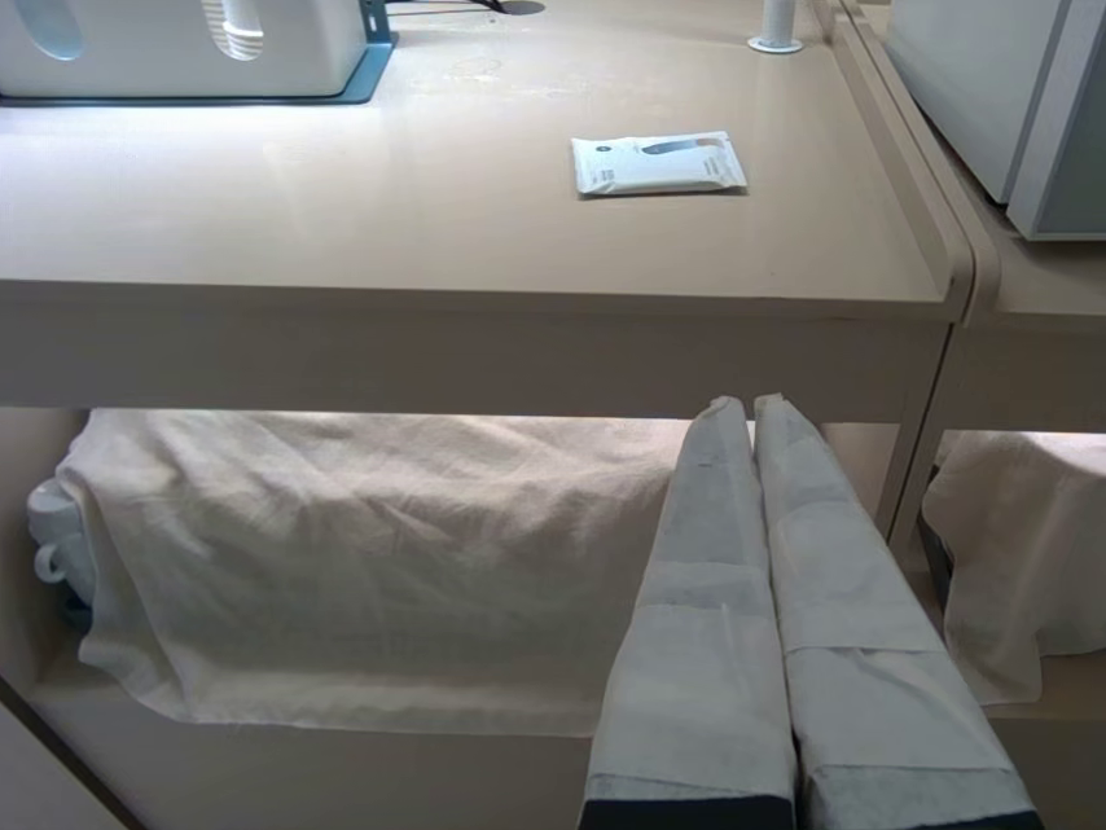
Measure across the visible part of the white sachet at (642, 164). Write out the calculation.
True size ≈ 12.5 cm
Opposite edges: (575, 168), (738, 160)
Size in pixels = √((738 - 575)² + (168 - 160)²) = 163 px
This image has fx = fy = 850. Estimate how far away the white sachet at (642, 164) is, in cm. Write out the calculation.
Depth = focal length · true size / size in pixels = 850 · 12.5 / 163 = 65.2 cm
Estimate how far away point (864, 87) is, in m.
0.743
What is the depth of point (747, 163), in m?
0.663
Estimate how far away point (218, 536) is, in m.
0.848
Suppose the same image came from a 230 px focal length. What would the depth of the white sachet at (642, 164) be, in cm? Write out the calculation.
Depth = focal length · true size / size in pixels = 230 · 12.5 / 163 = 17.6 cm
